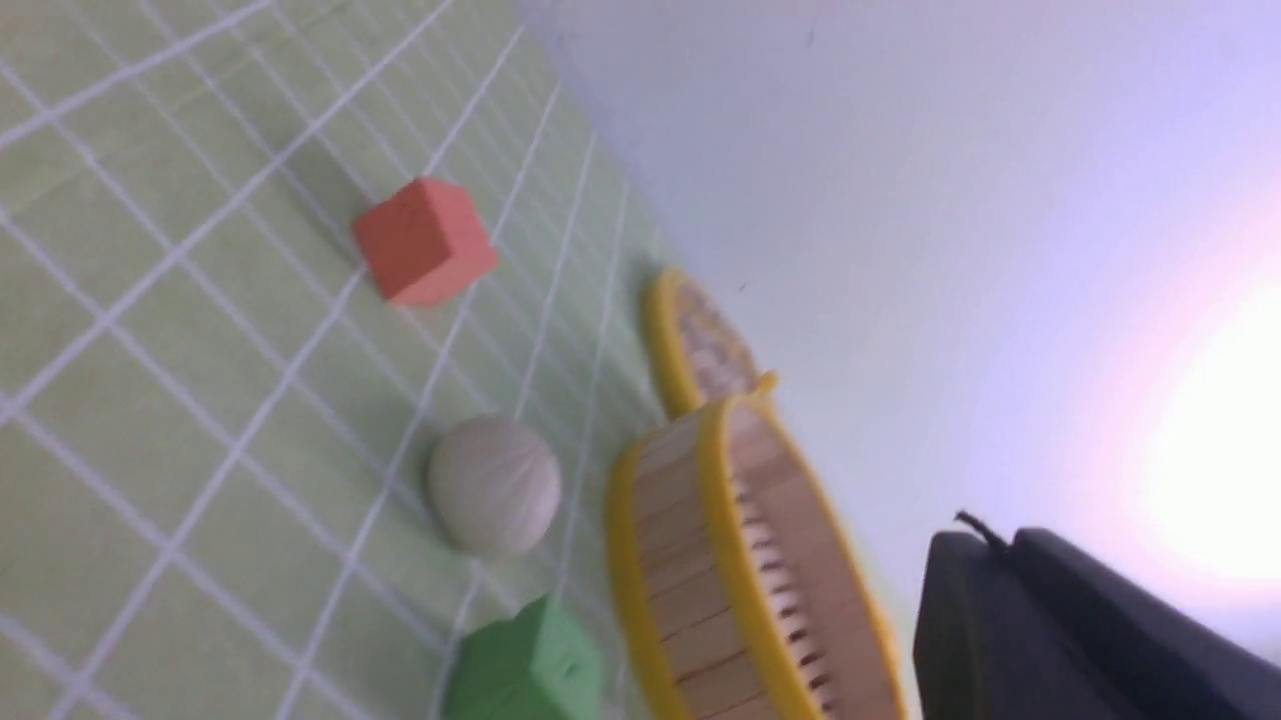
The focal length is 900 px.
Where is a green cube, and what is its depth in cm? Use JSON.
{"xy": [526, 676], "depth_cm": 27.5}
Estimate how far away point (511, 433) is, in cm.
32.6
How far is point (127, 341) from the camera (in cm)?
23.9
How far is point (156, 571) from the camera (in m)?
0.217
